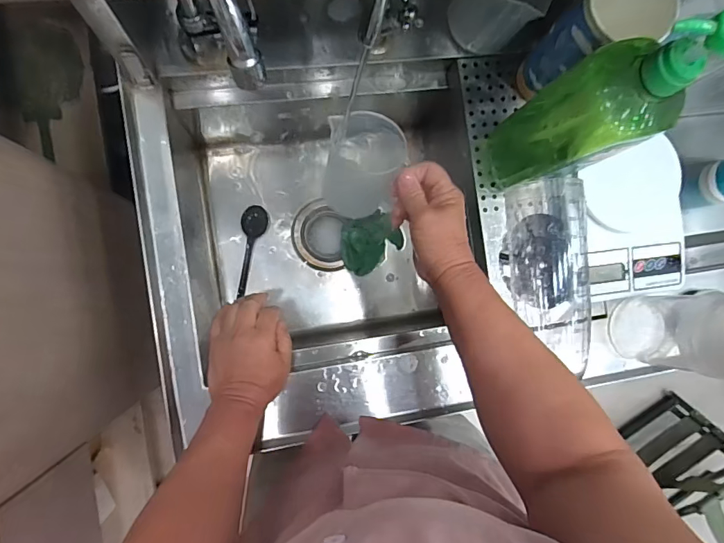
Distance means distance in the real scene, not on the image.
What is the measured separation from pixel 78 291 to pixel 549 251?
1.951 ft

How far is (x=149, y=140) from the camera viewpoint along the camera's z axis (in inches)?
19.83

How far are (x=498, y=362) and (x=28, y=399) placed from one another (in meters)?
0.46

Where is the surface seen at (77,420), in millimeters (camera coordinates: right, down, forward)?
(-334, 175, 536)

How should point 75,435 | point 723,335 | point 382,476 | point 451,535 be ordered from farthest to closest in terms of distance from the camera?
point 75,435, point 723,335, point 382,476, point 451,535

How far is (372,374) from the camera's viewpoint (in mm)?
548

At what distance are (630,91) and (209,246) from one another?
0.56m

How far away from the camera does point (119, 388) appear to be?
645mm

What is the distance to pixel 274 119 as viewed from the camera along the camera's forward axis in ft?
2.36

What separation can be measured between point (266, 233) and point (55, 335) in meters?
0.30

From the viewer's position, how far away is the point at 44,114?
0.83 meters

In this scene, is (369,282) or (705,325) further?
(369,282)

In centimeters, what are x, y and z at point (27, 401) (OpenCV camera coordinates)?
(-33.3, 13.0, 45.5)

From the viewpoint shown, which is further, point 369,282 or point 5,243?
point 369,282

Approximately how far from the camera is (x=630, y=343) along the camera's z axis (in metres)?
0.56

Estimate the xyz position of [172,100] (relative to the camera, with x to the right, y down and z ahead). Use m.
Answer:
(-0.226, -0.203, 0.552)

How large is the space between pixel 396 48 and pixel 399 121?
0.591ft

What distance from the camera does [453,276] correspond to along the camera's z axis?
412mm

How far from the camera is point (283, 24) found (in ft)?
1.77

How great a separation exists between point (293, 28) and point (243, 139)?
0.22 m

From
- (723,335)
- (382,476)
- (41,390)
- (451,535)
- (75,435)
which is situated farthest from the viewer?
(75,435)

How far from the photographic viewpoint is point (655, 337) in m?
0.56

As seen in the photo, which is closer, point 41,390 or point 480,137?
point 41,390
